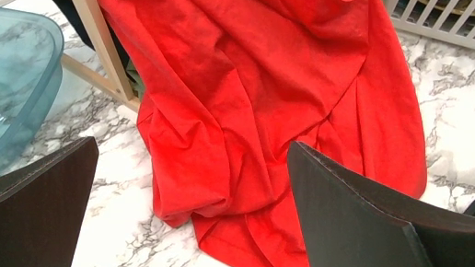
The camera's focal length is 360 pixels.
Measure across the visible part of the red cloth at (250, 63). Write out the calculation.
Actual size ≈ 30.2 cm
Edges: (144, 96), (389, 21)
Size in pixels = √((389 - 144)² + (96 - 21)²) = 256 px
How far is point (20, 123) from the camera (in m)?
0.424
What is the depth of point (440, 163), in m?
0.434
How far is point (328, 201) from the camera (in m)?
0.099
